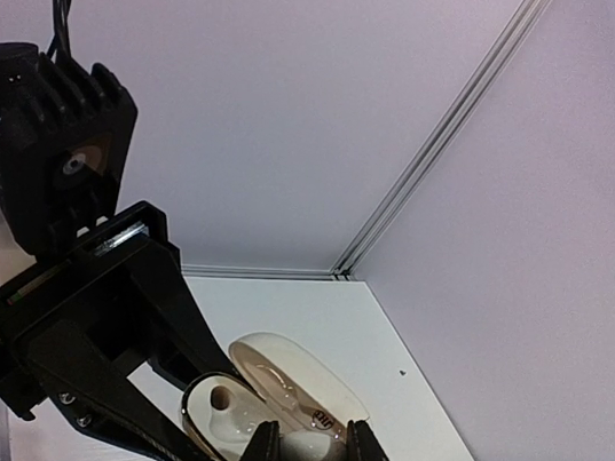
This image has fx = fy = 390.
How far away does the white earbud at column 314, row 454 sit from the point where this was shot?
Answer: 7.9 centimeters.
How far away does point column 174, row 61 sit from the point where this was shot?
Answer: 44.5 centimeters.
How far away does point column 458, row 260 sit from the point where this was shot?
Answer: 69.5 centimeters.
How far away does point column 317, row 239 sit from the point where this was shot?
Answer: 82.1 centimeters.
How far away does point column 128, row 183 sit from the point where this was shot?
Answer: 53.7 centimeters.
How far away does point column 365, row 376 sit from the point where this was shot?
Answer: 64.6 centimeters.
